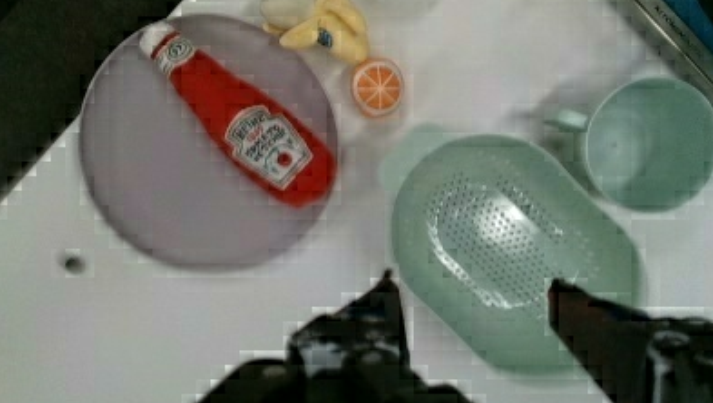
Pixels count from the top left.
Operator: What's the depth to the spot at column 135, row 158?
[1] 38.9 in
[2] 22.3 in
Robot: 2
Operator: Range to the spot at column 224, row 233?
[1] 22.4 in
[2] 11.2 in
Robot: 1
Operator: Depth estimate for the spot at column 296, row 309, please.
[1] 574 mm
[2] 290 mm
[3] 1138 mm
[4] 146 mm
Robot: 1
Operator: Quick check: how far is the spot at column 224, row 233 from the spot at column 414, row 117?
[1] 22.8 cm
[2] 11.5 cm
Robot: 1
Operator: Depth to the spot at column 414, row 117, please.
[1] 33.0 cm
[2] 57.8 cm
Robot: 2
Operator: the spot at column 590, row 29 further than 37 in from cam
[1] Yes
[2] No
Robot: 2
